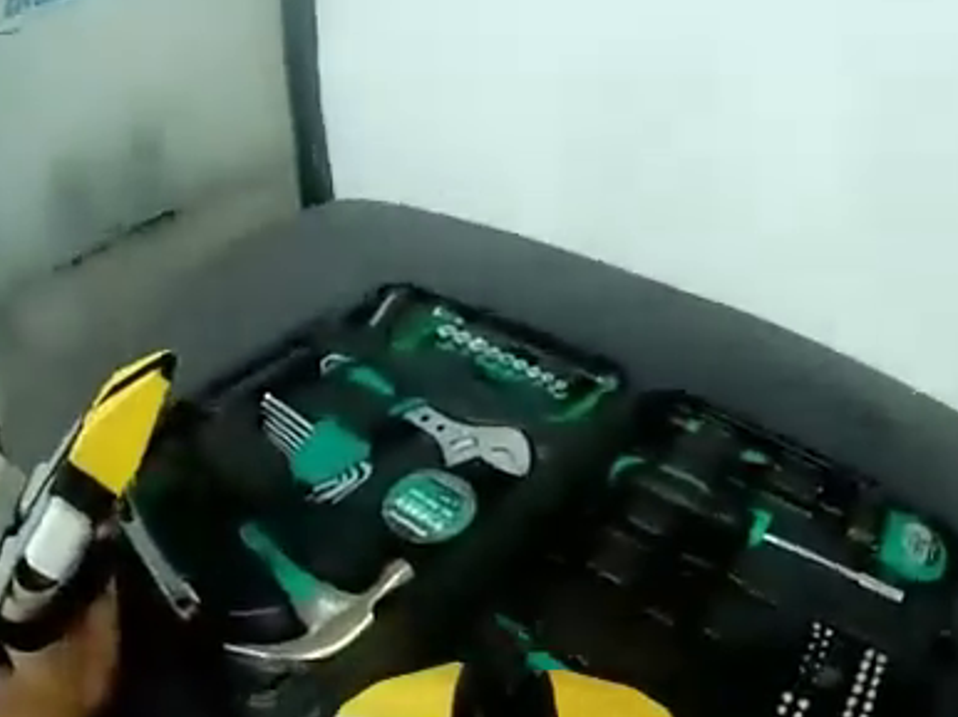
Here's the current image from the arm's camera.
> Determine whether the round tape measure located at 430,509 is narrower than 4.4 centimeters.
No.
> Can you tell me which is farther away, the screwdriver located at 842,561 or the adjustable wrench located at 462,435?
The adjustable wrench, it's more distant.
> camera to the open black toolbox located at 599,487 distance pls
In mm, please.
Looks like 318 millimeters.
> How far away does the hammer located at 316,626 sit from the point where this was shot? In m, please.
The depth is 0.240 meters.
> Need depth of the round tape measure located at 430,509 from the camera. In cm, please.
Roughly 29.5 centimeters from the viewpoint.
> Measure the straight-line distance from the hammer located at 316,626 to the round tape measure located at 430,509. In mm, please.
93 millimeters or so.
